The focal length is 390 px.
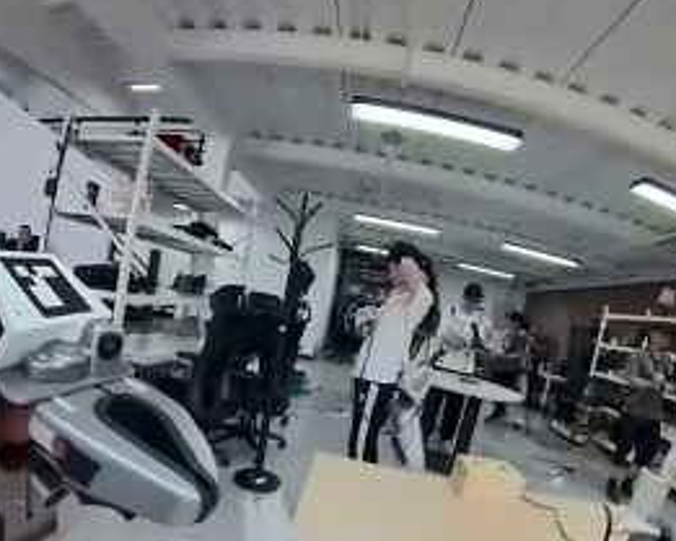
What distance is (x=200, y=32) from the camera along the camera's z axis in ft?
8.180

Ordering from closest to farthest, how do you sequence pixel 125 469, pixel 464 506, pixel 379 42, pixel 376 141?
pixel 125 469 < pixel 464 506 < pixel 379 42 < pixel 376 141

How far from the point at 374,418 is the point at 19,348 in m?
2.021

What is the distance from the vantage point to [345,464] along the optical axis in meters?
0.948

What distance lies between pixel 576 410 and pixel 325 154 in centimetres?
446.3

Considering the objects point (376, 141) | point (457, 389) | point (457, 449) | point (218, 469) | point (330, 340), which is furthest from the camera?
point (330, 340)

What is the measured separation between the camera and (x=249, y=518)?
66.17 inches

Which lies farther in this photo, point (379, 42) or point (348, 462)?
point (379, 42)

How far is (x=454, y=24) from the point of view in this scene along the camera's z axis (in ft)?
6.904

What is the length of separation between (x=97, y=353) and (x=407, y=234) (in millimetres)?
5364

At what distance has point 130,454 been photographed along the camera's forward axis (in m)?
0.161

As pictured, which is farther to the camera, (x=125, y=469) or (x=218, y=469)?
(x=218, y=469)

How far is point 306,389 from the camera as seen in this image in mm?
4578

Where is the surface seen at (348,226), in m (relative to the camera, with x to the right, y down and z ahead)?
(0.142, -0.605, 5.383)

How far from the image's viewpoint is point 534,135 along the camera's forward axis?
3.031 m

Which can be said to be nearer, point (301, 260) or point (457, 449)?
point (301, 260)

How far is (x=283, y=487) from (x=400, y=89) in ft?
9.342

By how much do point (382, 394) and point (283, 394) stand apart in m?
0.836

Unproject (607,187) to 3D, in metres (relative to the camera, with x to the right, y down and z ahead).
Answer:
(2.633, -0.907, 3.489)

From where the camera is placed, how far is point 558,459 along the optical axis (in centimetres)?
358.4

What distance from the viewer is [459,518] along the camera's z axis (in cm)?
74.3

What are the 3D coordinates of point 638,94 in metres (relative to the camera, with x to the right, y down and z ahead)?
(1.872, -1.191, 2.107)

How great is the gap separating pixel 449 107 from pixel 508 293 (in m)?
3.425
